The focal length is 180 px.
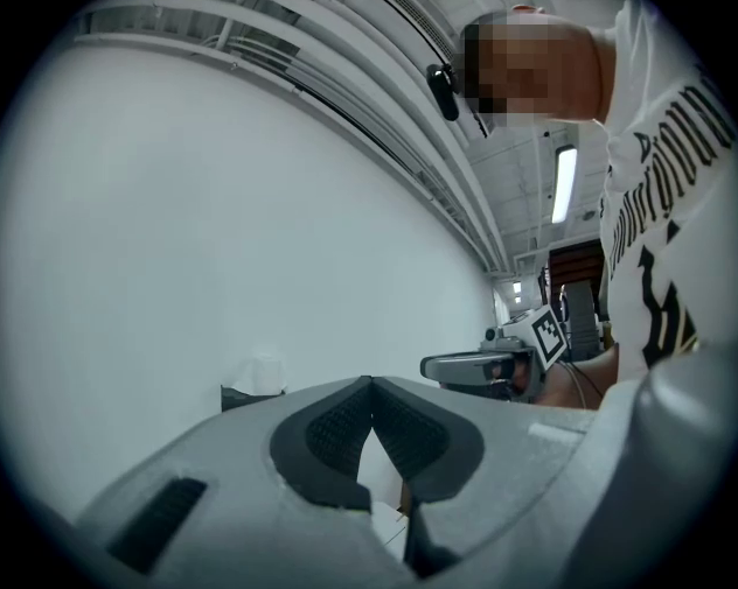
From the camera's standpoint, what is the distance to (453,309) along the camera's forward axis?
1615 millimetres

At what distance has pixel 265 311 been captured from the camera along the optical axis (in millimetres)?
510

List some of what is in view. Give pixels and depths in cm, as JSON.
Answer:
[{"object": "toilet paper roll", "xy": [256, 373], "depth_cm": 43.4}]

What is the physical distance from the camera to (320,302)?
2.153 feet

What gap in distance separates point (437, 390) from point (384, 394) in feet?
0.098

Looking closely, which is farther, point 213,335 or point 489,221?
point 489,221

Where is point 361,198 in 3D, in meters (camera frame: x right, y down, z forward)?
(-0.044, -0.542, 0.921)

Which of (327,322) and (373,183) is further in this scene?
(373,183)

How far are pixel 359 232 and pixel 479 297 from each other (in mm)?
2463

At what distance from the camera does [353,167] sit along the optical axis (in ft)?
3.017

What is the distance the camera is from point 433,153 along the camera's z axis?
39.45 inches

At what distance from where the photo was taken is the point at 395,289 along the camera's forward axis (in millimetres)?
1000

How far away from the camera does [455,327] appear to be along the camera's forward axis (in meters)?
1.605

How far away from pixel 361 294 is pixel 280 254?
0.388 meters

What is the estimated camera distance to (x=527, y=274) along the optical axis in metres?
3.354

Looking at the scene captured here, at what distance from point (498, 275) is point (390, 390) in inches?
170.74

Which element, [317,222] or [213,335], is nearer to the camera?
[213,335]

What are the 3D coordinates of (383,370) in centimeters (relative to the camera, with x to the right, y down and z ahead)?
(7.2, 37.7, 83.2)
